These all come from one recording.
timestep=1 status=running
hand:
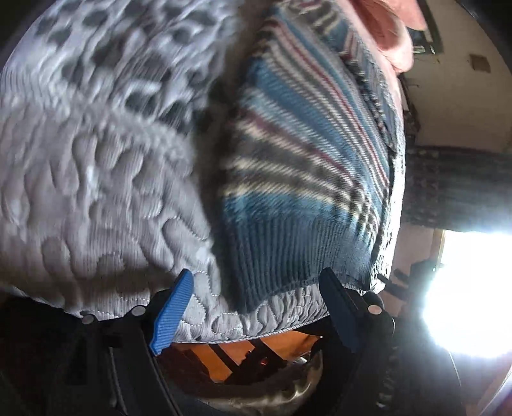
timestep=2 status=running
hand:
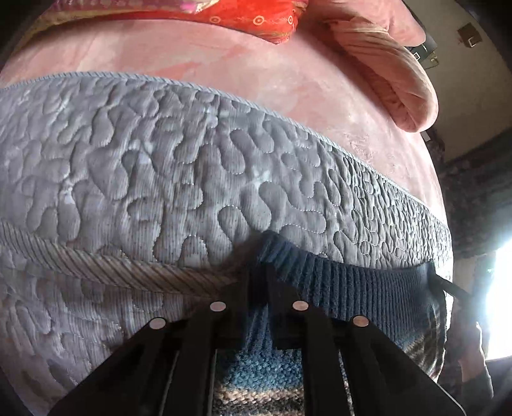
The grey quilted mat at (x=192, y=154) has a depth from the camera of 141 millimeters.
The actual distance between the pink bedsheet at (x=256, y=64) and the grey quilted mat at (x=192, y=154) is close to 156 millimeters.
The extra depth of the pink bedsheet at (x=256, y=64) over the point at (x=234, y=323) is 120 millimeters.
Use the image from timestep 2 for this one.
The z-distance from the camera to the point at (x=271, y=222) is 158 millimeters.
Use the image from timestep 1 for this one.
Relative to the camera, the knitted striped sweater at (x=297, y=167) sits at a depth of 171 millimeters.
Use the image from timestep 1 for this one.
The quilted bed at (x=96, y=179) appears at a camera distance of 72 millimeters.
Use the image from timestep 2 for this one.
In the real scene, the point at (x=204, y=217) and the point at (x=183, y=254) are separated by 30 millimeters, point to point.
